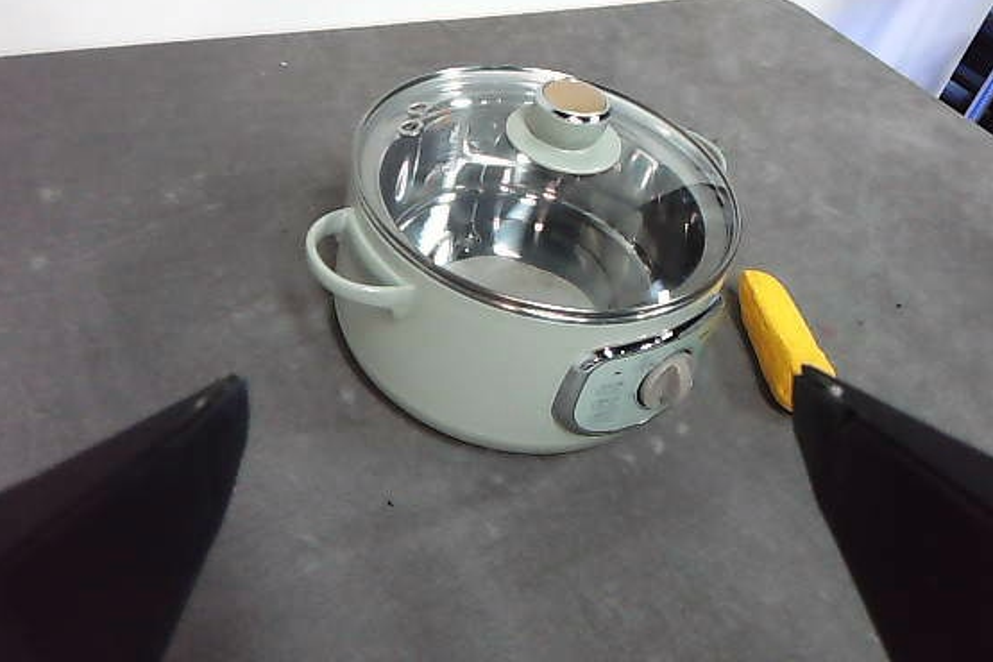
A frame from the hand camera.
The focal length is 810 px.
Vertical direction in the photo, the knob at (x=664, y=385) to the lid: up.
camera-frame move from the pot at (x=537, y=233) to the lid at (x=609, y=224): 5.2cm to the right, 0.6cm up and 0.7cm back
